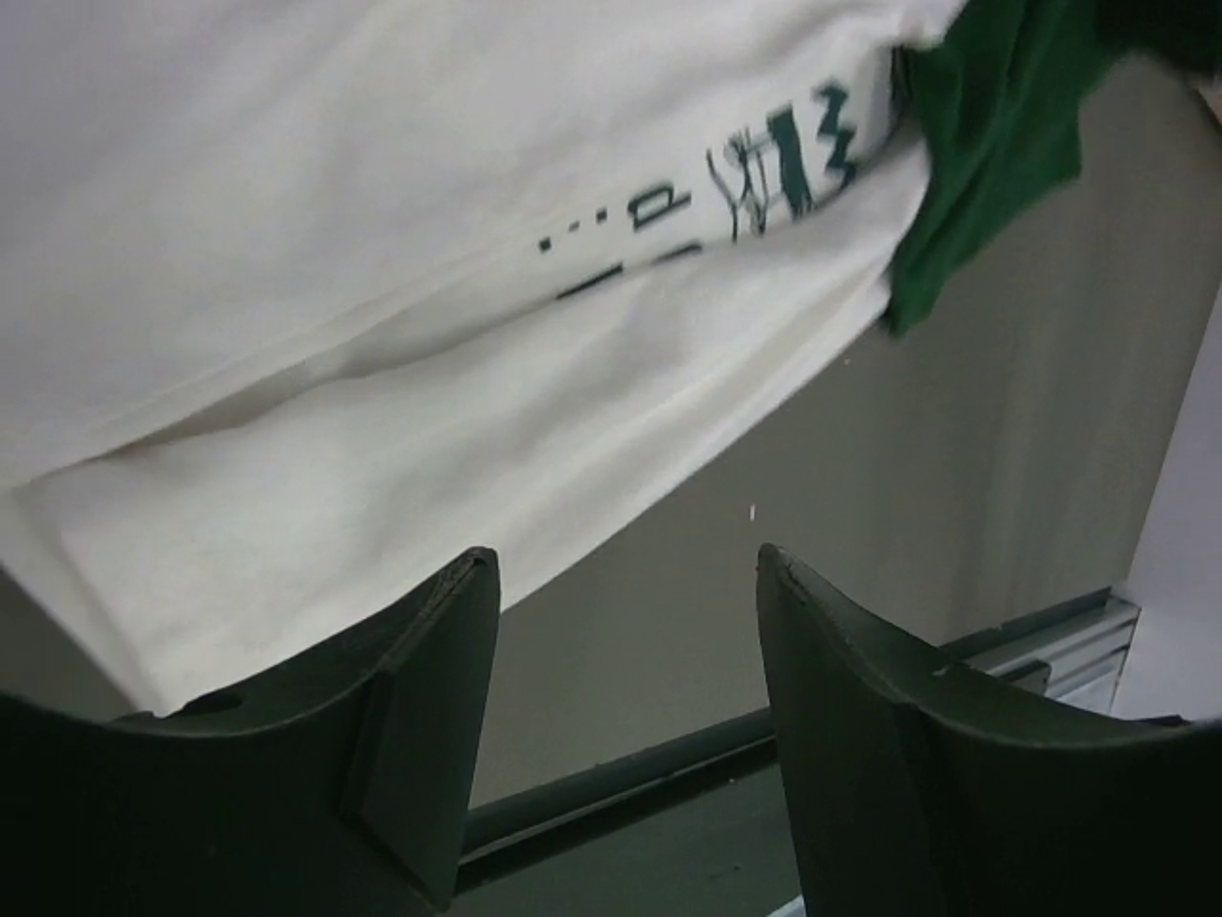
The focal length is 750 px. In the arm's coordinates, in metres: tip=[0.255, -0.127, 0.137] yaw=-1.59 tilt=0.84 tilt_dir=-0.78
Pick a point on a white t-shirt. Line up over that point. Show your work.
White t-shirt: at (396, 268)
Where the gripper would land: (406, 434)
Offset right in the image ≈ 0.001 m
Offset up in the image ≈ 0.051 m
Image right, in the arm's axes = (cos(yaw), sin(yaw)) = (cos(-1.59), sin(-1.59)) = (-0.019, -1.000)
Image up, in the arm's axes = (-sin(yaw), cos(yaw)) = (1.000, -0.019)
Move = offset right * image right + offset up * image up = 0.001 * (-0.019, -1.000) + 0.051 * (1.000, -0.019) = (0.051, -0.002) m
Target = tip + move = (0.255, -0.127) + (0.051, -0.002) = (0.306, -0.129) m
Length of the move = sqrt(0.051^2 + (-0.002)^2) = 0.051 m
Lined up to begin with (within 0.02 m)? 0.051 >= 0.02, so no
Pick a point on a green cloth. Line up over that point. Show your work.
Green cloth: at (999, 90)
Where the gripper would land: (406, 434)
Offset right in the image ≈ 0.275 m
Offset up in the image ≈ 0.119 m
Image right, in the arm's axes = (cos(yaw), sin(yaw)) = (cos(-1.59), sin(-1.59)) = (-0.019, -1.000)
Image up, in the arm's axes = (-sin(yaw), cos(yaw)) = (1.000, -0.019)
Move = offset right * image right + offset up * image up = 0.275 * (-0.019, -1.000) + 0.119 * (1.000, -0.019) = (0.114, -0.277) m
Target = tip + move = (0.255, -0.127) + (0.114, -0.277) = (0.369, -0.404) m
Length of the move = sqrt(0.114^2 + (-0.277)^2) = 0.300 m
Lined up to begin with (within 0.02 m)? 0.300 >= 0.02, so no
